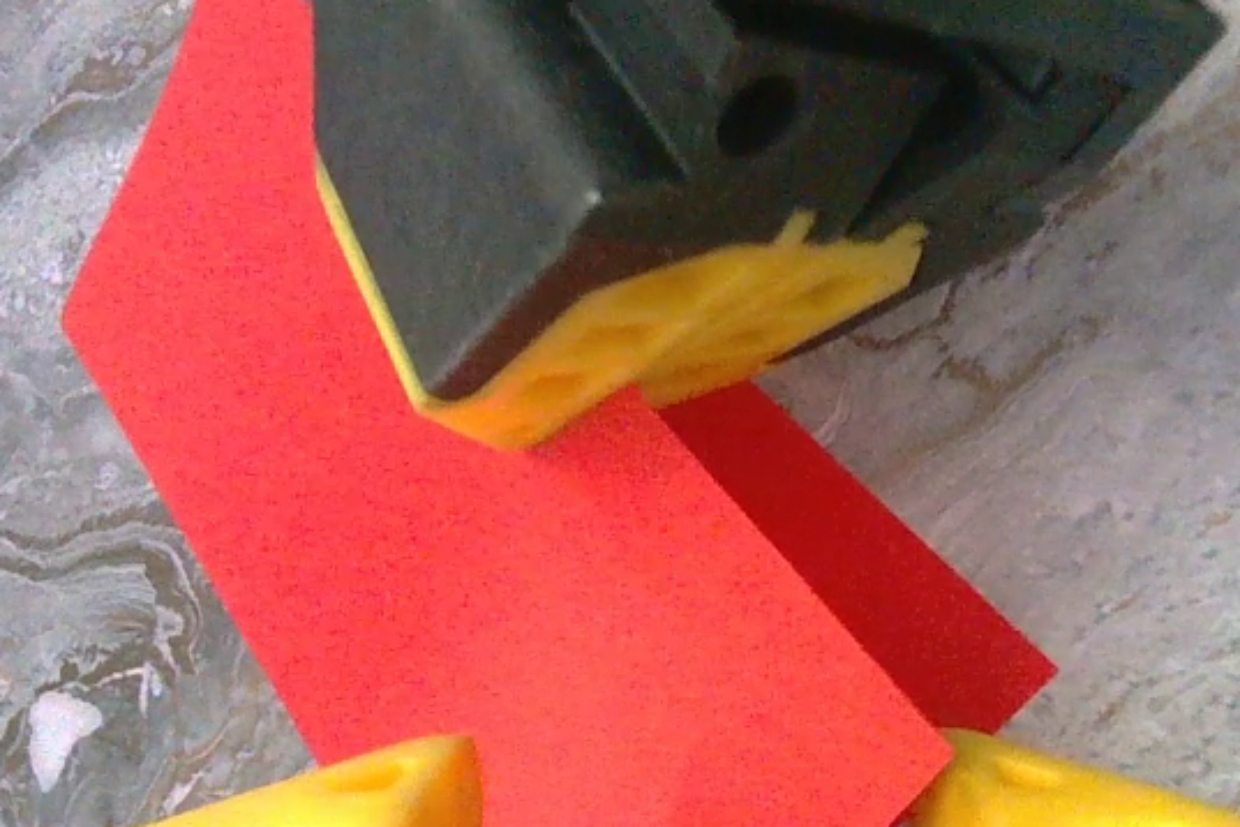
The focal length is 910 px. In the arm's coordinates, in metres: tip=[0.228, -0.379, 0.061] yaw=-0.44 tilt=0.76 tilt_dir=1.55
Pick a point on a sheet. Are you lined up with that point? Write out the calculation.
Sheet: at (509, 580)
Where the gripper would land if lowered straight down: (700, 780)
Offset right in the image ~ -0.024 m
Offset up in the image ~ 0.022 m
Image right, in the arm's axes = (cos(yaw), sin(yaw)) = (cos(-0.44), sin(-0.44)) = (0.905, -0.426)
Image up, in the arm's axes = (-sin(yaw), cos(yaw)) = (0.426, 0.905)
Move = offset right * image right + offset up * image up = -0.024 * (0.905, -0.426) + 0.022 * (0.426, 0.905) = (-0.012, 0.030) m
New position = tip + move = (0.228, -0.379) + (-0.012, 0.030) = (0.216, -0.349) m
Distance to move = sqrt((-0.012)**2 + 0.030**2) = 0.032 m
Lined up (within 0.02 m)? 0.032 >= 0.02, so no
